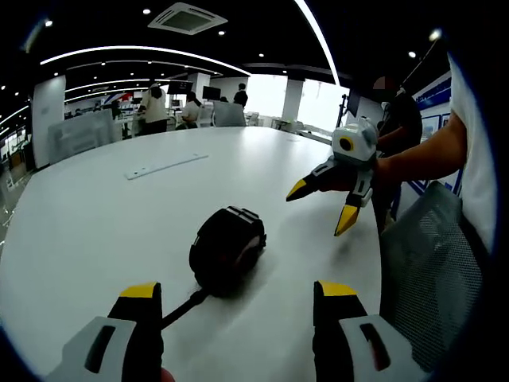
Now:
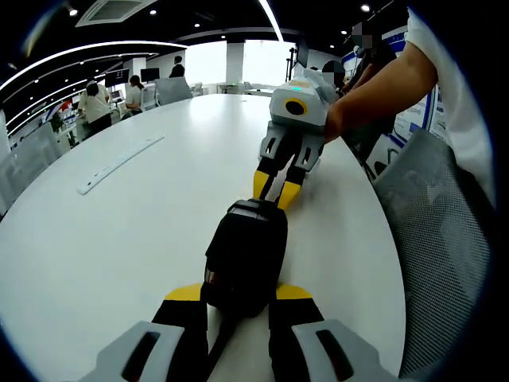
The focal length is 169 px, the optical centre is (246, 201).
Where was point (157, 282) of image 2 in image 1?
[165, 252]
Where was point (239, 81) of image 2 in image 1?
[294, 119]
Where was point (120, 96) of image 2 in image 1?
[180, 106]
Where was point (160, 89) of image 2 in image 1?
[217, 110]
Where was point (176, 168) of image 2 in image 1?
[211, 182]
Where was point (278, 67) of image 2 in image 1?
[331, 113]
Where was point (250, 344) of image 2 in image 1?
[209, 316]
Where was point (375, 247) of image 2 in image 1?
[358, 287]
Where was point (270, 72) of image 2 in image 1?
[324, 116]
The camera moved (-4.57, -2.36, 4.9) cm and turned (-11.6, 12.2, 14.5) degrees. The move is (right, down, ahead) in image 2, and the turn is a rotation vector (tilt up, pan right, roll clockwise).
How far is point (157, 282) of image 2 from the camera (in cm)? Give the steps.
In image 1: (165, 252)
Lens distortion: too large to triangulate
Depth by eye ≈ 14.2 cm
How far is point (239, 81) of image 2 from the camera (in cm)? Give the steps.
In image 1: (294, 119)
Lens distortion: too large to triangulate
Depth by eye ≈ 463.0 cm
